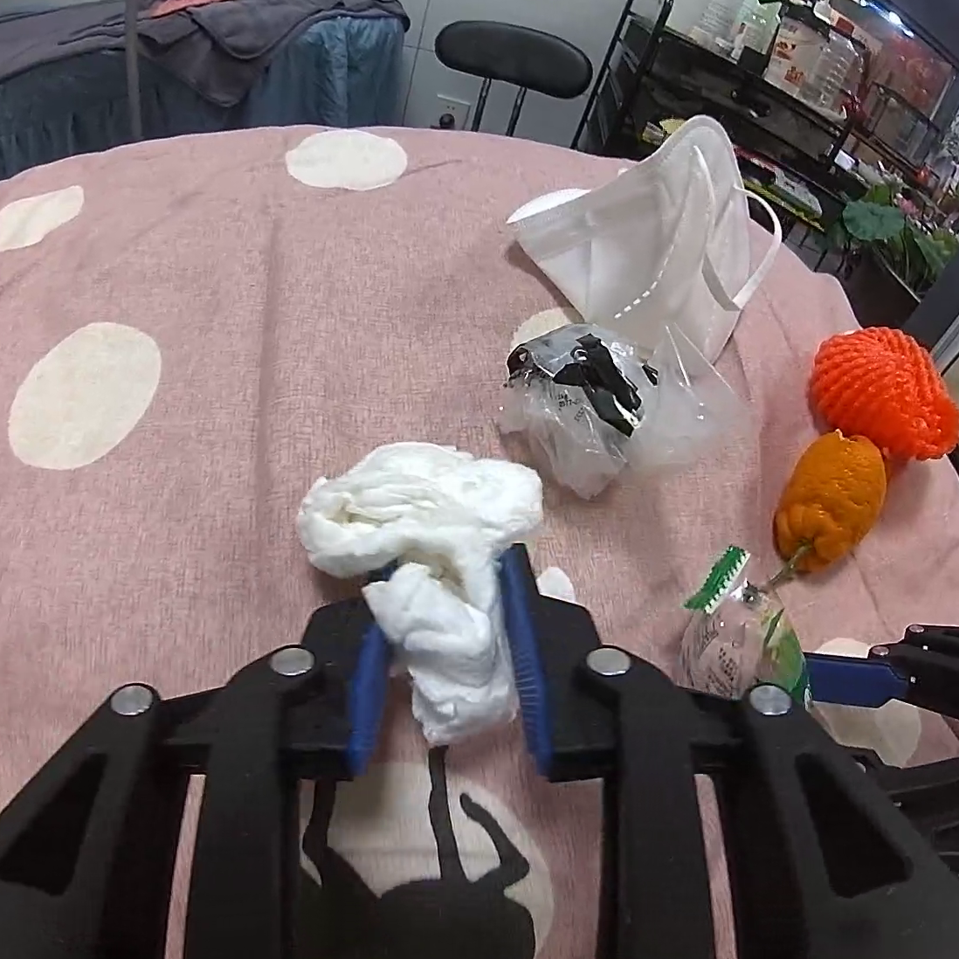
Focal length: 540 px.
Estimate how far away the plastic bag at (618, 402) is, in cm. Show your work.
Physical size ≈ 4.6 cm
Edges: (591, 325), (642, 472)
Size in the image = sqrt((642 - 591)^2 + (472 - 325)^2) = 156 px
Depth = focal length * physical size / size in the image = 540 * 4.6 / 156 = 15.9 cm
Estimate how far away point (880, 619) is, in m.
0.185
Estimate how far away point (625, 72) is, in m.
0.704
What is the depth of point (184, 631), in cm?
12.1
